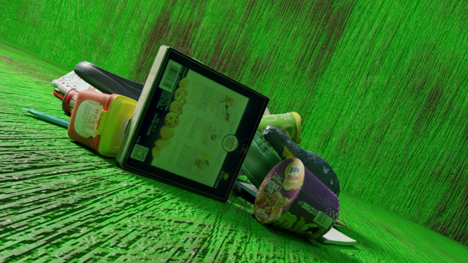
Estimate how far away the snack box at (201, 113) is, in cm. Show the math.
Endpoints: (215, 70), (169, 183)
Physical size ≈ 18.4 cm
Size in the image = √((215 − 169)² + (183 − 70)²) = 122 px
Focal length ≈ 480 px
Depth = focal length × physical size ÷ size in the image = 480 × 18.4 ÷ 122 = 72.4 cm
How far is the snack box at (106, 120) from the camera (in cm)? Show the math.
Endpoints: (121, 95), (98, 153)
Physical size ≈ 9.3 cm
Size in the image = √((121 − 98)² + (153 − 95)²) = 62 px
Depth = focal length × physical size ÷ size in the image = 480 × 9.3 ÷ 62 = 72.0 cm
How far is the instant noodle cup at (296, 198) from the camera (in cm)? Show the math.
Endpoints: (266, 175), (325, 233)
Physical size ≈ 12.9 cm
Size in the image = √((325 − 266)² + (233 − 175)²) = 83 px
Depth = focal length × physical size ÷ size in the image = 480 × 12.9 ÷ 83 = 74.6 cm
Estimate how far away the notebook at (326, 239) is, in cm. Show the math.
Endpoints: (234, 184), (351, 245)
Physical size ≈ 24.5 cm
Size in the image = √((351 − 234)² + (245 − 184)²) = 132 px
Depth = focal length × physical size ÷ size in the image = 480 × 24.5 ÷ 132 = 89.1 cm
